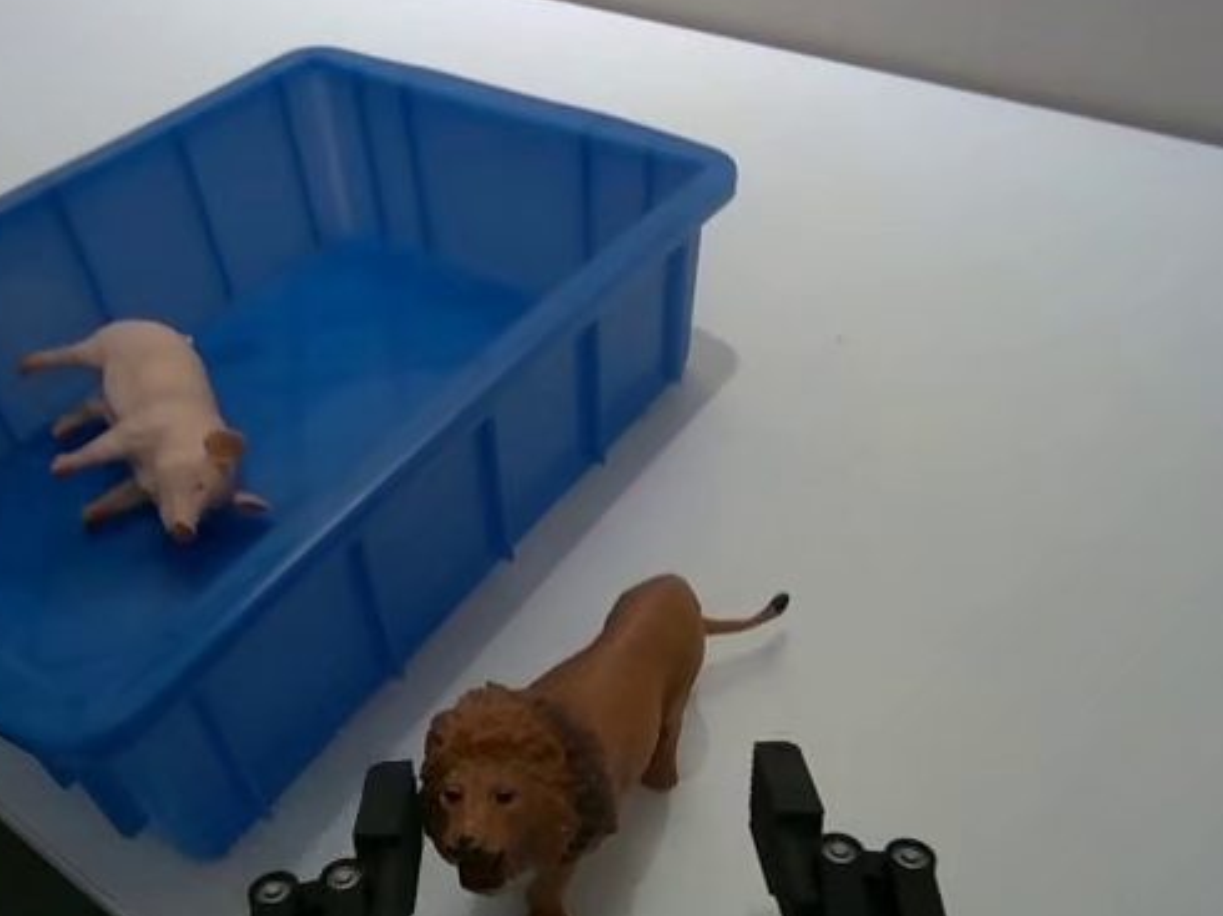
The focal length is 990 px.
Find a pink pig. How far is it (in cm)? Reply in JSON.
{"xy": [153, 403], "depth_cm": 28.0}
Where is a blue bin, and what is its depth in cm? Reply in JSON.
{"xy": [425, 273], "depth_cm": 37.6}
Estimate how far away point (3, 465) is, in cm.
30.6
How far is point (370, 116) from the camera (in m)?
0.354
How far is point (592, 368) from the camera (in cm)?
27.3
